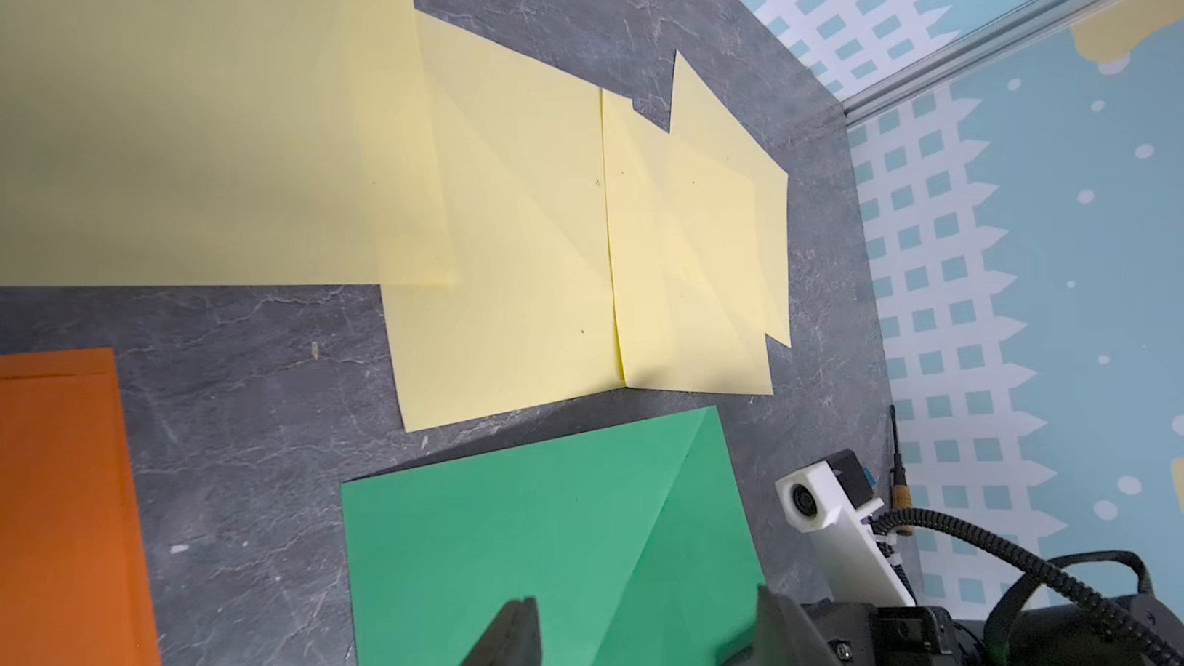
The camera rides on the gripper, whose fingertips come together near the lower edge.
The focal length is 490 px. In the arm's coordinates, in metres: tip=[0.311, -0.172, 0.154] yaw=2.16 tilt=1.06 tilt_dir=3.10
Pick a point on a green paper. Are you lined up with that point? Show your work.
Green paper: at (597, 520)
Spot straight below the gripper: (378, 579)
Gap right in the image ≈ 0.093 m
Gap up in the image ≈ 0.019 m
Image right, in the arm's axes = (cos(yaw), sin(yaw)) = (cos(2.16), sin(2.16)) = (-0.556, 0.831)
Image up, in the arm's axes = (-sin(yaw), cos(yaw)) = (-0.831, -0.556)
Move = gap right × image right + gap up × image up = 0.093 × (-0.556, 0.831) + 0.019 × (-0.831, -0.556) = (-0.067, 0.067) m
Goal = tip + move = (0.311, -0.172) + (-0.067, 0.067) = (0.244, -0.105) m
Distance to move = √((-0.067)² + 0.067²) = 0.095 m
Lined up (within 0.02 m)? 0.095 ≥ 0.02, so no
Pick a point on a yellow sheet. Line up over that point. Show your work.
Yellow sheet: at (679, 199)
Spot straight below the gripper: (378, 579)
Gap right in the image ≈ 0.179 m
Gap up in the image ≈ 0.241 m
Image right, in the arm's axes = (cos(yaw), sin(yaw)) = (cos(2.16), sin(2.16)) = (-0.556, 0.831)
Image up, in the arm's axes = (-sin(yaw), cos(yaw)) = (-0.831, -0.556)
Move = gap right × image right + gap up × image up = 0.179 × (-0.556, 0.831) + 0.241 × (-0.831, -0.556) = (-0.300, 0.015) m
Goal = tip + move = (0.311, -0.172) + (-0.300, 0.015) = (0.011, -0.157) m
Distance to move = √((-0.300)² + 0.015²) = 0.300 m
Lined up before the move (within 0.02 m)? 0.300 ≥ 0.02, so no
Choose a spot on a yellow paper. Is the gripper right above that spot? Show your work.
Yellow paper: at (505, 342)
Spot straight below the gripper: (378, 579)
Gap right in the image ≈ 0.044 m
Gap up in the image ≈ 0.100 m
Image right, in the arm's axes = (cos(yaw), sin(yaw)) = (cos(2.16), sin(2.16)) = (-0.556, 0.831)
Image up, in the arm's axes = (-sin(yaw), cos(yaw)) = (-0.831, -0.556)
Move = gap right × image right + gap up × image up = 0.044 × (-0.556, 0.831) + 0.100 × (-0.831, -0.556) = (-0.108, -0.019) m
Goal = tip + move = (0.311, -0.172) + (-0.108, -0.019) = (0.203, -0.191) m
Distance to move = √((-0.108)² + (-0.019)²) = 0.110 m
Lined up (within 0.02 m)? 0.110 ≥ 0.02, so no
